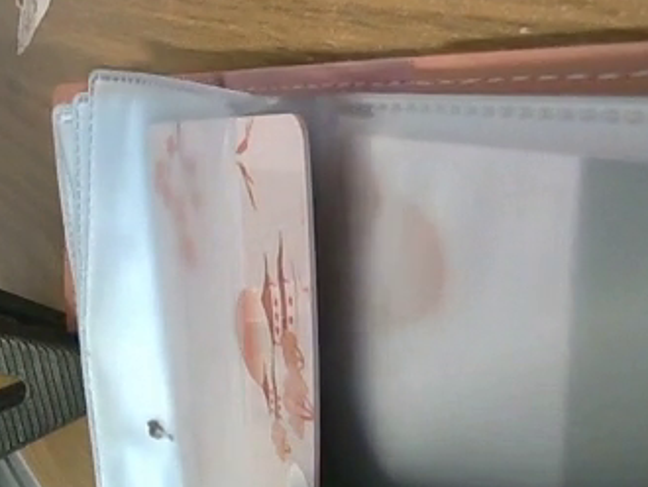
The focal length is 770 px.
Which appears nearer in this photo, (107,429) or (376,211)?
(376,211)

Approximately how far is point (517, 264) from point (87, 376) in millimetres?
104

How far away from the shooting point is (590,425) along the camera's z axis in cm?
6.6

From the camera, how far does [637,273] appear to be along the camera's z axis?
0.061 metres

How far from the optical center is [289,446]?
0.096 m

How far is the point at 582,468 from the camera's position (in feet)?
0.220

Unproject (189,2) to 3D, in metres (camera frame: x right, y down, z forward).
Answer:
(-0.022, -0.038, 0.124)

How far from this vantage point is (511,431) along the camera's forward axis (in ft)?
0.239

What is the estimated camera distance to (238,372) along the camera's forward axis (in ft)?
0.348

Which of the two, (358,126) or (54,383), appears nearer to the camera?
(358,126)

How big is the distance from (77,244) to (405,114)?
0.087 m

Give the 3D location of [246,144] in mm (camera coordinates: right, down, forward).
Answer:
(-10, -12, 97)

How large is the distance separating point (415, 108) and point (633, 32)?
2.2 centimetres

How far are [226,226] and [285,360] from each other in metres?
0.021

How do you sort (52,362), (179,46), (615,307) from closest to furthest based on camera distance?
1. (615,307)
2. (179,46)
3. (52,362)

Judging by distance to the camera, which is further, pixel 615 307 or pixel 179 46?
pixel 179 46

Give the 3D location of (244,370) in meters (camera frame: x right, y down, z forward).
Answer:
(-0.011, 0.017, 0.105)

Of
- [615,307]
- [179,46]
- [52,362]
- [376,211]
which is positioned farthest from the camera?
[52,362]

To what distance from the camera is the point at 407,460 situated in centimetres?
8.5

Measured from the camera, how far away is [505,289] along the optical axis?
0.234 feet

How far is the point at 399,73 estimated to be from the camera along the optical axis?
8.7 cm

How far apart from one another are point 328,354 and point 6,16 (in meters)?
0.155
